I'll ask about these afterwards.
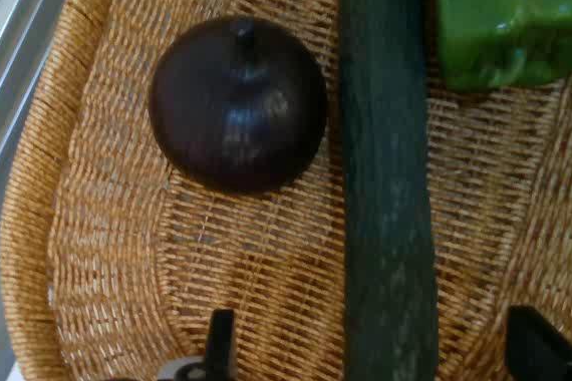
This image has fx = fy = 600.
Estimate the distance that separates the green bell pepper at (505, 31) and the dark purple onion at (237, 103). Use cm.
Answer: 10.6 cm.
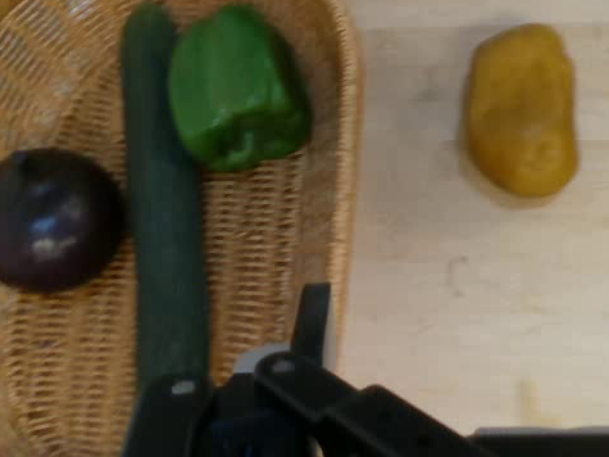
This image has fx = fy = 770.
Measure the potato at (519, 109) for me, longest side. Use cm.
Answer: 9.1 cm.
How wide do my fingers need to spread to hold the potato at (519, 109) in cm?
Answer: 5.6 cm.
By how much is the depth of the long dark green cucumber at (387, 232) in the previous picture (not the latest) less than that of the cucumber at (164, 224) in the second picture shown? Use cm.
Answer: 16.4 cm.
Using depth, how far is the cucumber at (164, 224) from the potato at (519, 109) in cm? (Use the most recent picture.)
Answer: 19.2 cm.
